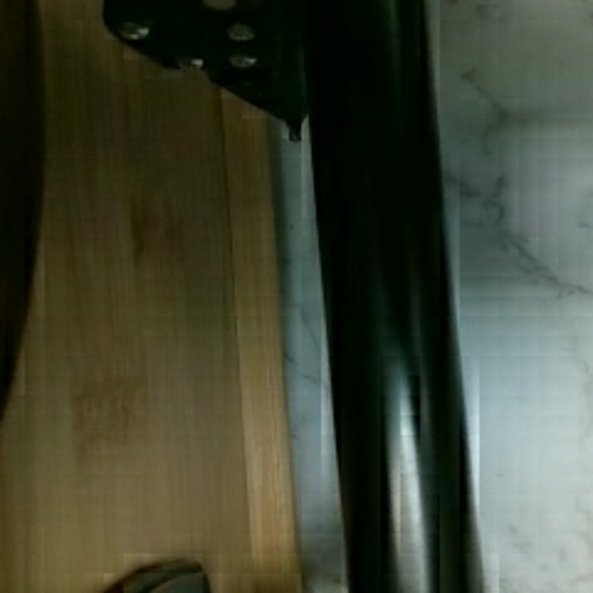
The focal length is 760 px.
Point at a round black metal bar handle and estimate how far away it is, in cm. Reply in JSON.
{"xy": [413, 554], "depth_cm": 11.6}
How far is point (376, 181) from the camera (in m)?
0.119
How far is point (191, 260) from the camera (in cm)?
16.8
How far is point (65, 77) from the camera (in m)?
0.129
